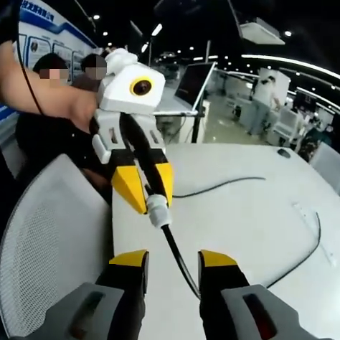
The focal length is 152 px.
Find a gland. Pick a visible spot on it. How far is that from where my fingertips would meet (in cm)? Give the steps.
Where the fingertips would meet: at (172, 247), depth ≈ 12.5 cm
Gland: at (155, 211), depth ≈ 12.2 cm
Forward = object depth − fingertip depth = 12.2 − 12.5 = -0.3 cm
Right of the fingertips ≈ -1.4 cm
Down from the fingertips ≈ -3.5 cm
Straight-line distance = √(forward² + right² + down²) = √((-0.3)² + (-1.4)² + (-3.5)²) = 3.8 cm
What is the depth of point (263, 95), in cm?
235.7
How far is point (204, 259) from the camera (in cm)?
8.6
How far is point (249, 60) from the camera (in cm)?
327.4
